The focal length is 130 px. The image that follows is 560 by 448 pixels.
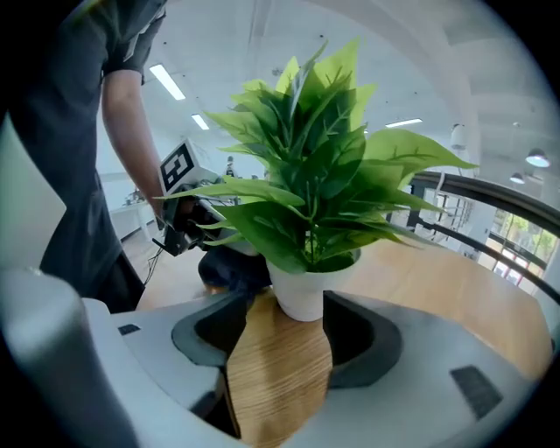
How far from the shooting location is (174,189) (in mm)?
144

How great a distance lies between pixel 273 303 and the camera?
207 mm

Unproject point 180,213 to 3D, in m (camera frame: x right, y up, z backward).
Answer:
(-0.134, 0.015, -0.152)

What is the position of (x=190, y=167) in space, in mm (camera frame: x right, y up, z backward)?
(-116, 73, -142)

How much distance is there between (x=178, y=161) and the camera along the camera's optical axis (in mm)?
143

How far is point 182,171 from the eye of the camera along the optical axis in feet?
0.467

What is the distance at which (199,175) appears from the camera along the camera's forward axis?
0.158 m

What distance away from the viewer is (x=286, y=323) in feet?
0.555

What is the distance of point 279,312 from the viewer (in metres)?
0.188

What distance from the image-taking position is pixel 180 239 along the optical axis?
6.80 inches

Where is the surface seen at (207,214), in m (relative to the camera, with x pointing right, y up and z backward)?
(-0.098, 0.013, -0.162)

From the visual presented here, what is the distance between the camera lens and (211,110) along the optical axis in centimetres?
302.7
